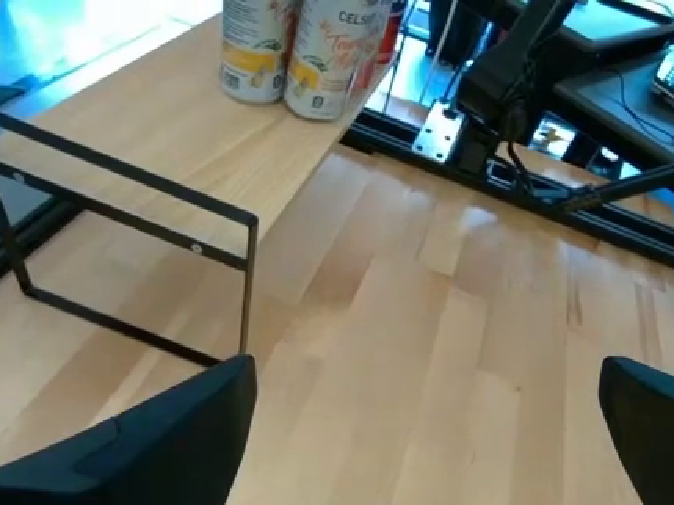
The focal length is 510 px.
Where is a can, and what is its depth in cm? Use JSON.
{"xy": [254, 55], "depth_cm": 41.5}
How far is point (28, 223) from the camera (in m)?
0.46
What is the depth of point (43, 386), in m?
0.39
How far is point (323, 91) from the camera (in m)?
0.44
